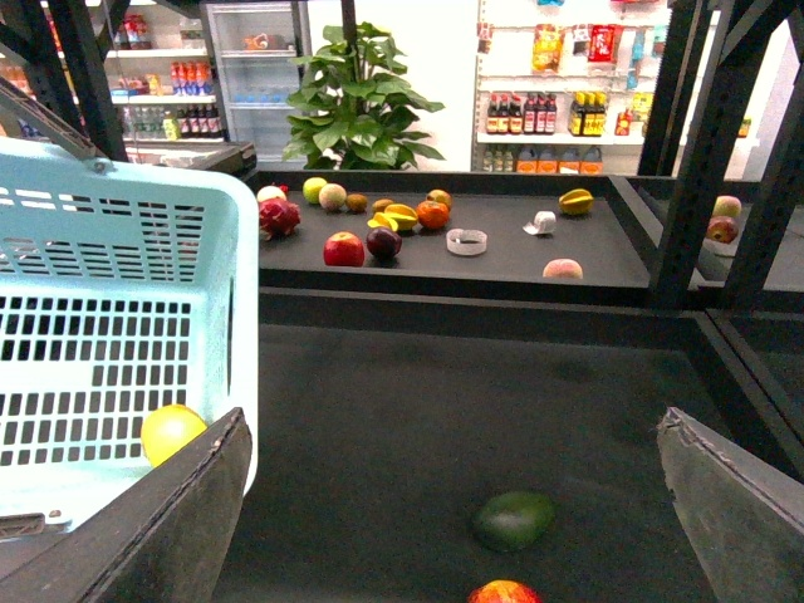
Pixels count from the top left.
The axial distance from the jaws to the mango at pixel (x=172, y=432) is 25 centimeters.
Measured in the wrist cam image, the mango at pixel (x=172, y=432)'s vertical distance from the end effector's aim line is 24 centimeters down.
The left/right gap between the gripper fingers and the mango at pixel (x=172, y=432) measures 21 centimeters left.
